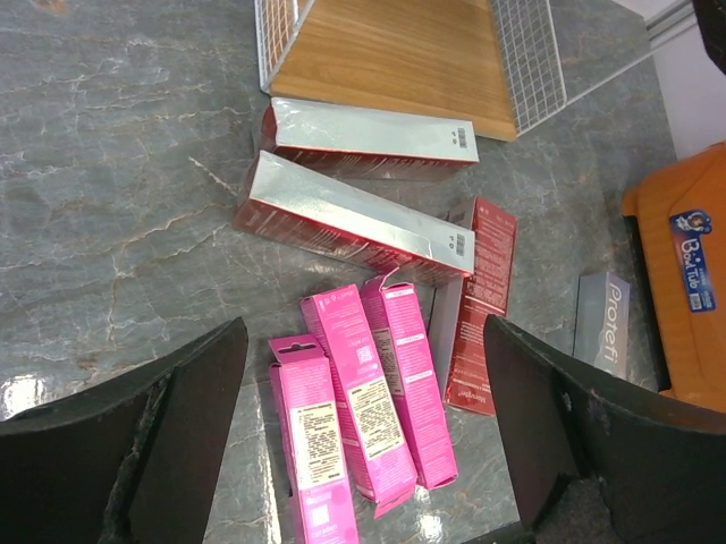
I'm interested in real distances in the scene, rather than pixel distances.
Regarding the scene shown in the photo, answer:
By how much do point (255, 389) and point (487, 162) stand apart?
345 mm

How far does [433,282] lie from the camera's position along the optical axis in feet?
1.317

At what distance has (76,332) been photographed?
0.280 m

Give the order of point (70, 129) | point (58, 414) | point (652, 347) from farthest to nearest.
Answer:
point (652, 347) > point (70, 129) > point (58, 414)

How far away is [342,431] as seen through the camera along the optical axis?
1.123 feet

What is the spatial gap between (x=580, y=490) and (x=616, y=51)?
809mm

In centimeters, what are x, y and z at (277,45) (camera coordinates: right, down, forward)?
(-7.3, -18.1, 35.2)

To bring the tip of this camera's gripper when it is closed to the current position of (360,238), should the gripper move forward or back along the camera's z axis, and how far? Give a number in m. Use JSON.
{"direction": "forward", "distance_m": 0.180}

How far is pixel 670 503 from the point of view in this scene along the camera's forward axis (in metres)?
0.060

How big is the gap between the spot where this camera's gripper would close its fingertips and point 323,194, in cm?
18.7

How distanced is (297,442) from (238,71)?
0.983 feet

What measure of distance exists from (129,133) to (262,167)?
0.355ft

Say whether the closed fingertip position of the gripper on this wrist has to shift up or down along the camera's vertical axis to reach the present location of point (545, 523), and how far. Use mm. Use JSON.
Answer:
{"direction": "down", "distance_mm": 37}

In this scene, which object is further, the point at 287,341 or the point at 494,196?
the point at 494,196

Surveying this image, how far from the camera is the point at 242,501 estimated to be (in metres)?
0.308

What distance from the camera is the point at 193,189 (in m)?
0.334

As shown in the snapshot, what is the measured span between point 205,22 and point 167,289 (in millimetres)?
227

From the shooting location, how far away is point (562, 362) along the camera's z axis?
102mm

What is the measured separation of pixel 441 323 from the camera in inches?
15.53

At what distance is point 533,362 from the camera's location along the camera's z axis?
104mm

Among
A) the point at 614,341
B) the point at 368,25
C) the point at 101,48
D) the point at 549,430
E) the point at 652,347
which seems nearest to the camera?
the point at 549,430

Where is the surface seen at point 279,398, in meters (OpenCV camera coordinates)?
(-0.063, 0.088, 0.312)

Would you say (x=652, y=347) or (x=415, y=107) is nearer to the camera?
(x=415, y=107)

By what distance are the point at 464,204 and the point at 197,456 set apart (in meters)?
0.370

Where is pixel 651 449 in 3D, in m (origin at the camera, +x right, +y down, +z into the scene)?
(0.039, 0.024, 0.061)

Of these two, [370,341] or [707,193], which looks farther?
[707,193]

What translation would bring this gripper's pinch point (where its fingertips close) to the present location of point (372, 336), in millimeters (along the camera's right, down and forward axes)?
(4, 33, 221)
